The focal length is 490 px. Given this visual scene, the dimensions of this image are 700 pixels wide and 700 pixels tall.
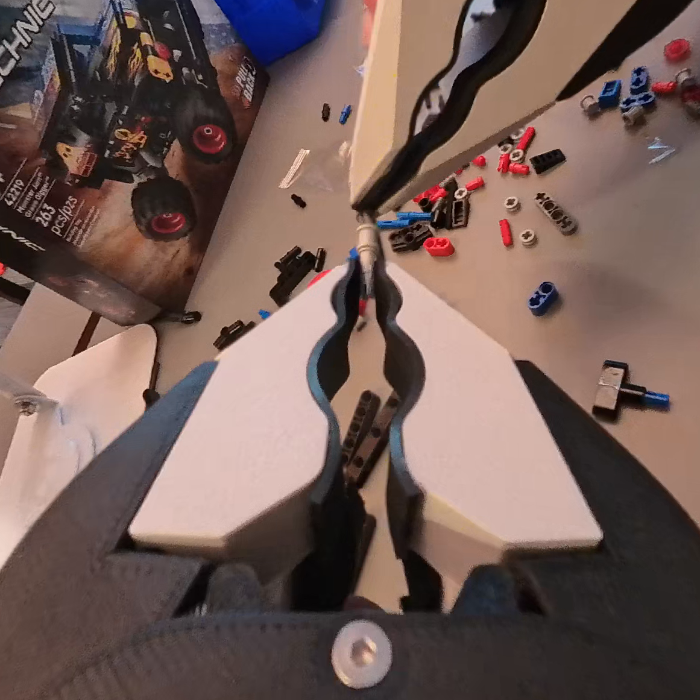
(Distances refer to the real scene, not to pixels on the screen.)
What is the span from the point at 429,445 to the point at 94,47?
0.361m

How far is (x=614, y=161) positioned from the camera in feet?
0.748

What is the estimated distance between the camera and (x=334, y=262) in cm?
30.9

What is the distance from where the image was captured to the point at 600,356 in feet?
0.651

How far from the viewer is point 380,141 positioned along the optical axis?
0.137 meters

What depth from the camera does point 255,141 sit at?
1.391 feet

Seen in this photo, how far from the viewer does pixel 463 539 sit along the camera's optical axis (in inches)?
2.62

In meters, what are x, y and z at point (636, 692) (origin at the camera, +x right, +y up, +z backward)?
(0.028, -0.032, -0.048)

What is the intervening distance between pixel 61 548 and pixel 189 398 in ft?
0.095

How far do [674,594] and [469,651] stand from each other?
28 mm

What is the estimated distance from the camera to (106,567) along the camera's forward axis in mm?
64

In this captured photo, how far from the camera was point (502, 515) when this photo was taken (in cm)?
6.8

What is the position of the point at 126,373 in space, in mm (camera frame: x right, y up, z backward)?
(-168, -15, -380)

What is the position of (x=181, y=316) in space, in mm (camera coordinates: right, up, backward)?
(-122, 27, -361)

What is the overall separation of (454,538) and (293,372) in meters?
0.041

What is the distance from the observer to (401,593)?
209 millimetres
